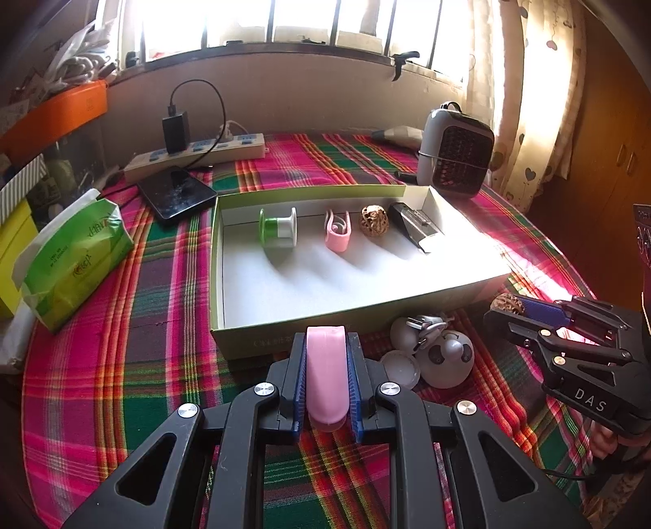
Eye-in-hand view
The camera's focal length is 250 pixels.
Query: For this image, determine the depth of the spot at pixel (204, 234). (Unit: inches) Just the number.
Result: 8.9
Query: Give me the range from the camera to the spot at pixel (307, 371). (Unit: inches) Just the number.
Result: 3.9
Query: what is distance between the spot at pixel (359, 269) and the spot at pixel (522, 151)
(Unit: inches) Just the number.
Result: 35.4
Query: Along the viewing direction, how far away is the spot at pixel (240, 290) (inches)? Just the number.
Result: 7.3
